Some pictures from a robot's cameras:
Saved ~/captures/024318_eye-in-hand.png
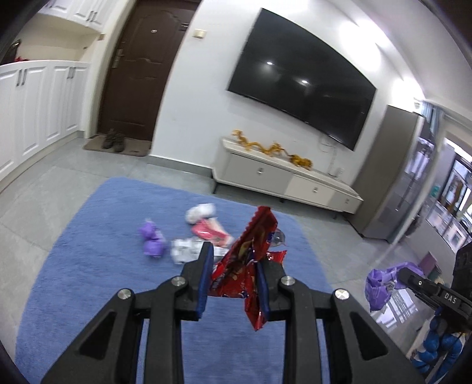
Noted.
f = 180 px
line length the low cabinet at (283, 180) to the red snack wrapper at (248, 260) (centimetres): 151
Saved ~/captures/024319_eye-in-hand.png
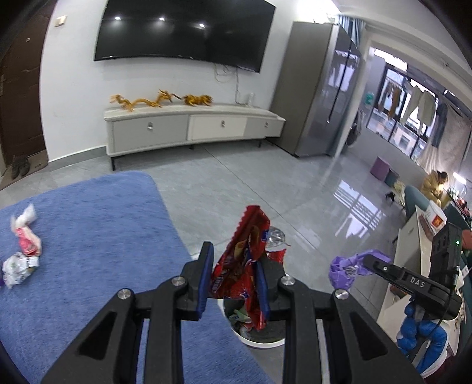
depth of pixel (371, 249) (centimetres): 105
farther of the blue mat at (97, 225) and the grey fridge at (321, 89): grey fridge
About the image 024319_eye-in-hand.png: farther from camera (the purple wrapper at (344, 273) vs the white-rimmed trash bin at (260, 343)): white-rimmed trash bin
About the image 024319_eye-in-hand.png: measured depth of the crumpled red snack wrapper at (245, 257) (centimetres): 10
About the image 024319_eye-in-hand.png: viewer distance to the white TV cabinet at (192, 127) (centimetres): 134
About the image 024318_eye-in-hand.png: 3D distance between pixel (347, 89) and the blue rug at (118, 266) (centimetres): 211
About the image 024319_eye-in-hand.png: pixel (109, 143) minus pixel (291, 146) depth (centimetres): -102
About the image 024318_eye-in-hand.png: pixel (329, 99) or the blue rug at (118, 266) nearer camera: blue rug at (118, 266)
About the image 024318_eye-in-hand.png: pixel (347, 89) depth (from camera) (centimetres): 132
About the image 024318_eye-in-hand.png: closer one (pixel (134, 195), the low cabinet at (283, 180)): pixel (134, 195)
